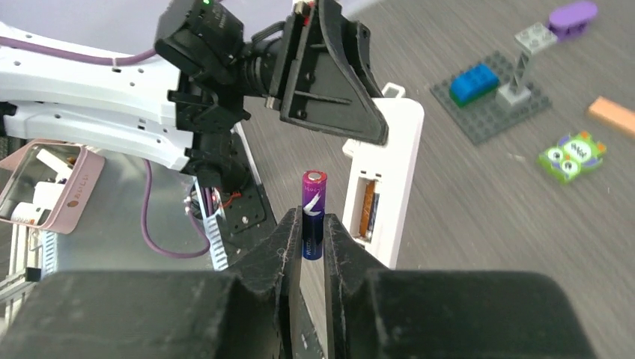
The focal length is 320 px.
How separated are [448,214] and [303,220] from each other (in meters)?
0.384

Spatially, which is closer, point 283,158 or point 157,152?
point 157,152

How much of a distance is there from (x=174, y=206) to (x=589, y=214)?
66.4cm

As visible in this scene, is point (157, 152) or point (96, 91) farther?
point (157, 152)

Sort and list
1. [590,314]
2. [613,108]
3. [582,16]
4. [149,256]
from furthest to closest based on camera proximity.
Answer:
[149,256] → [582,16] → [613,108] → [590,314]

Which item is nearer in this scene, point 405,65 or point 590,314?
point 590,314

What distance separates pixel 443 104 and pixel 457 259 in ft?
0.819

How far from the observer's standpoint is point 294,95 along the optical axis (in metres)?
0.252

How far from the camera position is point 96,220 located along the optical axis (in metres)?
0.668

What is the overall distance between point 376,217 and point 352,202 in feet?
0.073

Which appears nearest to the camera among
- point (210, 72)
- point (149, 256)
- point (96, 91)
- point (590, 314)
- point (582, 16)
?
point (210, 72)

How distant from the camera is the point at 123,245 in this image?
24.48 inches

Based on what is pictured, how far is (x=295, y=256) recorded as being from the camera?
0.322 ft

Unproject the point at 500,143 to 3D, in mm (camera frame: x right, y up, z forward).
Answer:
(273, 55, 484)

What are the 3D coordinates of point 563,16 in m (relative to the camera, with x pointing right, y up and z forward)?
(0.378, 0.254, 0.496)

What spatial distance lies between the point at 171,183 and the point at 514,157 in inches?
23.92

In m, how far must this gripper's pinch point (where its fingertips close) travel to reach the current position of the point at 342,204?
0.376

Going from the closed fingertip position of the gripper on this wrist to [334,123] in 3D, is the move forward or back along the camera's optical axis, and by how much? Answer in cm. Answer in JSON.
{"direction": "forward", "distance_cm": 9.4}

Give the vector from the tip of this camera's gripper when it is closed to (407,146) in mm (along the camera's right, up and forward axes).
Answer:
(63, 40, 70)

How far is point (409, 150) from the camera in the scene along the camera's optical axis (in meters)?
0.219

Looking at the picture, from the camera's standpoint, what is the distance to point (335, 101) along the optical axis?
0.790 feet

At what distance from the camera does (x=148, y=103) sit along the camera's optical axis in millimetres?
337

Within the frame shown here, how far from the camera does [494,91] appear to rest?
507 mm

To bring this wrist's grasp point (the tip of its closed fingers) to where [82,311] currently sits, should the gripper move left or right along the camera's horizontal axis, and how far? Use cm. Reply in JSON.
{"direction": "left", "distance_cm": 2.0}

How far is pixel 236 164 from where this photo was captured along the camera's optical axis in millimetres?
555

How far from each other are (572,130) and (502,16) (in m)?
0.245

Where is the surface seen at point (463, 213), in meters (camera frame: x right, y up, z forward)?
(0.207, -0.047, 0.463)
